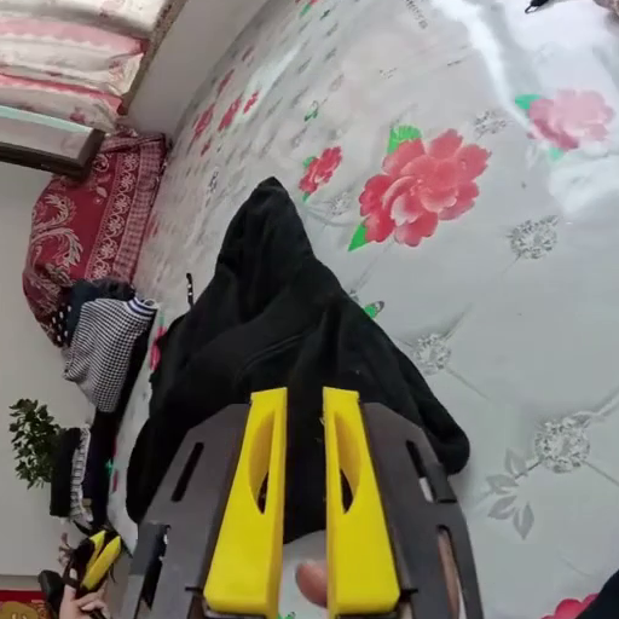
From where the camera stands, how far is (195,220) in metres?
0.812

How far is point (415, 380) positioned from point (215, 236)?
0.532m

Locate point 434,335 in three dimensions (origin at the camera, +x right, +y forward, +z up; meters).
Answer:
(0.088, 0.231, -0.015)

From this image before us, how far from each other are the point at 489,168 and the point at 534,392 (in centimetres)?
17.1

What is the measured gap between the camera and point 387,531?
0.062 meters

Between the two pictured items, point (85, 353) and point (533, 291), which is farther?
point (85, 353)

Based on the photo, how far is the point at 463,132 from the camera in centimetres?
26.9

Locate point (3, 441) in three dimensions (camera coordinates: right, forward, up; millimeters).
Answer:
(-1526, 1152, -551)

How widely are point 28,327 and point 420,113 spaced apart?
1.892 meters

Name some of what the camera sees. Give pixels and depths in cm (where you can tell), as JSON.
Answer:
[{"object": "hoodie", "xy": [271, 305]}, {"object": "bed", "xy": [549, 268], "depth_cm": 18.4}, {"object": "potted plant", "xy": [33, 438], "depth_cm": 100.3}]

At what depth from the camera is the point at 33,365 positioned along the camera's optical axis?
1369mm

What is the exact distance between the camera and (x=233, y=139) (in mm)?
785

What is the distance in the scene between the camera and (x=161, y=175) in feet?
5.194

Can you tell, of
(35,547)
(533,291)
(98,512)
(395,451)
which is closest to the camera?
(395,451)

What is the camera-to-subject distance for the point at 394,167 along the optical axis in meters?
0.320

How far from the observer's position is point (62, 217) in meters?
1.291

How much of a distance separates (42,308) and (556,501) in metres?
1.940

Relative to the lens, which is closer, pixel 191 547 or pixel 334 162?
pixel 191 547
